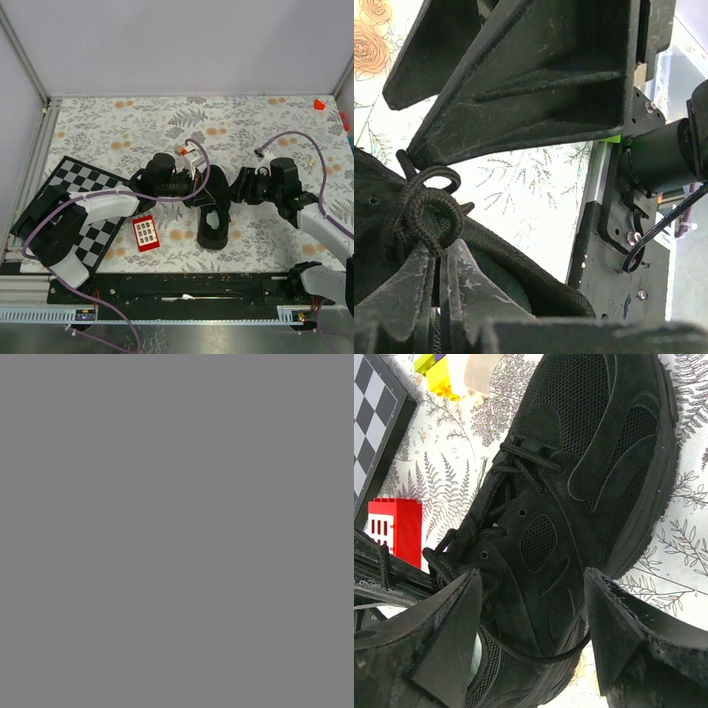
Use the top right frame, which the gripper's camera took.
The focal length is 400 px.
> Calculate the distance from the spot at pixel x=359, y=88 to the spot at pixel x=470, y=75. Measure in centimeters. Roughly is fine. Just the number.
17
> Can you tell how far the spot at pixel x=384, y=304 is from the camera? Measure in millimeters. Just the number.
77
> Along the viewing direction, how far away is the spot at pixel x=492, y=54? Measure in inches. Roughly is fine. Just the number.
5
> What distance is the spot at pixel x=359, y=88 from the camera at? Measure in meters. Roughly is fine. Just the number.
0.26
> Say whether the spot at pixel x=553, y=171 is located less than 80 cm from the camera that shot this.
yes
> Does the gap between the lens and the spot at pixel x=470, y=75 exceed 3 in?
yes
